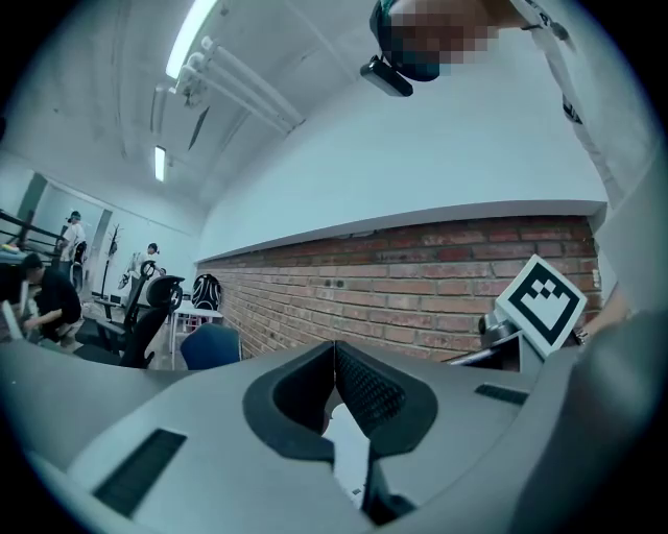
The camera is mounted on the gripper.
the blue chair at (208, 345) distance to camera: 0.830 metres
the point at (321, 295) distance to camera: 0.773 metres
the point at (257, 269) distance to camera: 1.247 metres
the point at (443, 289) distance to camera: 0.478 metres
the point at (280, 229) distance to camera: 0.913 metres
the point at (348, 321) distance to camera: 0.652 metres
